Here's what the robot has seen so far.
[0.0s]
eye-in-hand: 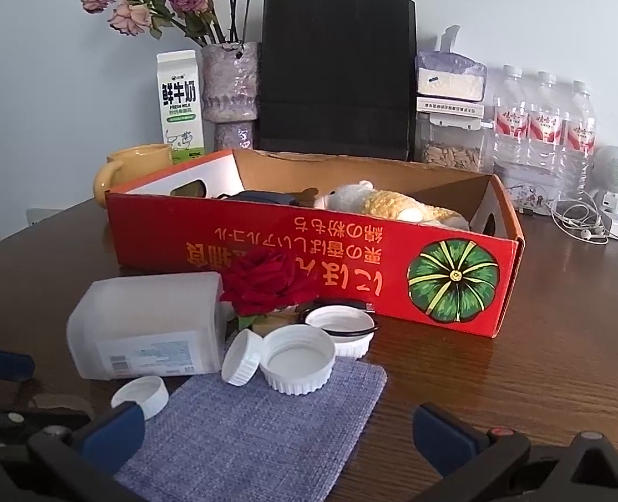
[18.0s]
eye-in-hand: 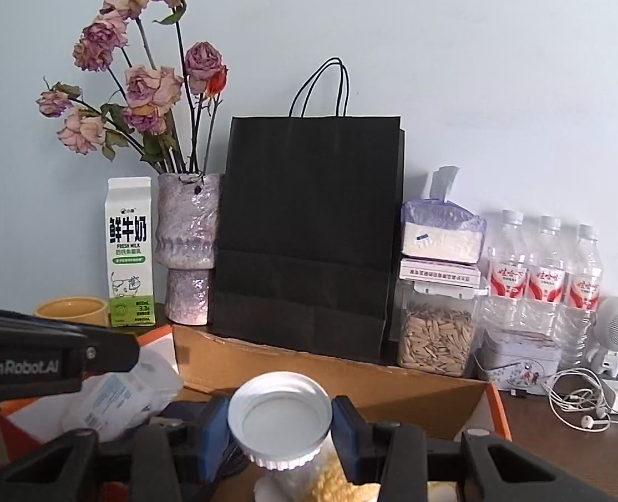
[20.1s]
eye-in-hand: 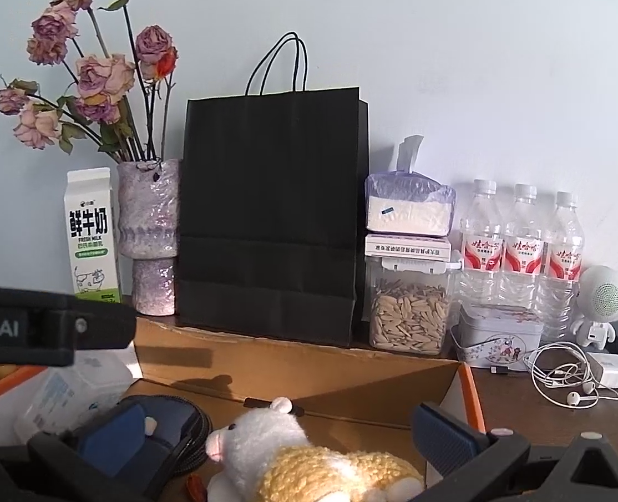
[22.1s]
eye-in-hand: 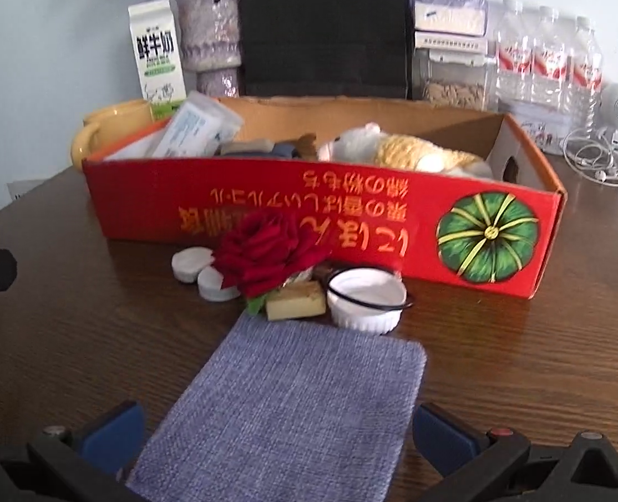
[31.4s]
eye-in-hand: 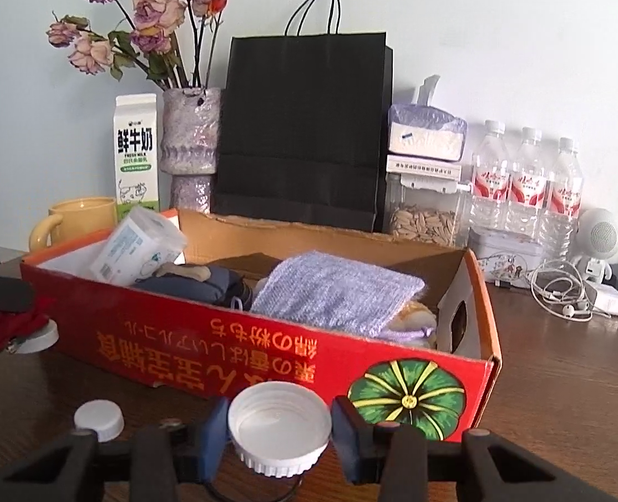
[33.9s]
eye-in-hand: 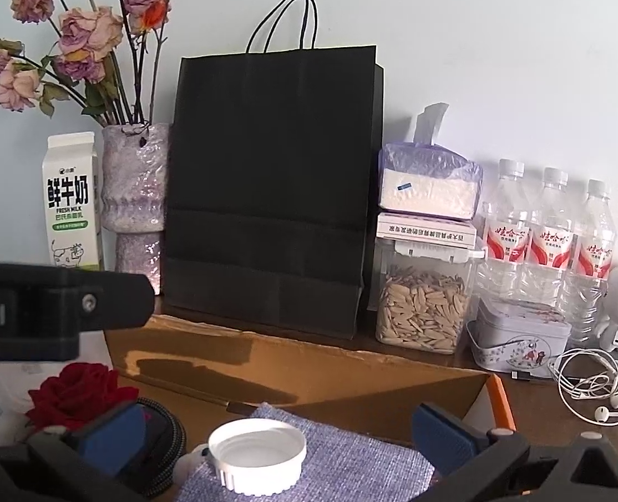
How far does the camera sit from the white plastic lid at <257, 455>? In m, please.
0.154 metres
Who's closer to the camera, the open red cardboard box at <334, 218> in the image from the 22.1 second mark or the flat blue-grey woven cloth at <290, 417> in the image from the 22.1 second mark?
the flat blue-grey woven cloth
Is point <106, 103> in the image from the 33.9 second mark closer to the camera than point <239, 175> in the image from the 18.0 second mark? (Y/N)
Y
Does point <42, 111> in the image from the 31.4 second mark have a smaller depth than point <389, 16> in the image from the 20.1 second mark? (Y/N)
N
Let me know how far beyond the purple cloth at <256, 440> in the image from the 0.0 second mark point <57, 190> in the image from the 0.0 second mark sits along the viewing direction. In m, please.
0.925 metres
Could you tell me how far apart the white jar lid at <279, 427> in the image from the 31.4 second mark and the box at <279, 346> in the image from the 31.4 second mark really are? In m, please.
0.086 metres
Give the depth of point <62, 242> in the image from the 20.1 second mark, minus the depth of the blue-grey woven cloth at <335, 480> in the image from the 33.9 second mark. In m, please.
0.621 metres
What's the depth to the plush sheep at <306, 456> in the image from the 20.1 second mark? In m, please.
0.196 metres
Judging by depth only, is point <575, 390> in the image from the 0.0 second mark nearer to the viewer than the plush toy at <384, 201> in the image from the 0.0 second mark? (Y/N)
Y
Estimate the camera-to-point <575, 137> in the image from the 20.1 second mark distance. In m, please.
0.508 metres
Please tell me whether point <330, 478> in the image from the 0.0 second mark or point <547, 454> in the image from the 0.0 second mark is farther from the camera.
point <330, 478> in the image from the 0.0 second mark
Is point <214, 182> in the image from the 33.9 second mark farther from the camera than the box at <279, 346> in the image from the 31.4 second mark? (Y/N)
Y
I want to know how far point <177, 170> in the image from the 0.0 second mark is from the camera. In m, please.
0.419 metres
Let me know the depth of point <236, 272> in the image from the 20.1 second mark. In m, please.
0.556 metres
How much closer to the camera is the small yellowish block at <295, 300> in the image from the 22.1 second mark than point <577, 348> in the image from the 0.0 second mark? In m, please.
0.039 metres
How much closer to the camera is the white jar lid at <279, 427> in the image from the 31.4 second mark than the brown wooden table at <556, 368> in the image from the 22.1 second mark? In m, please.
0.063 metres
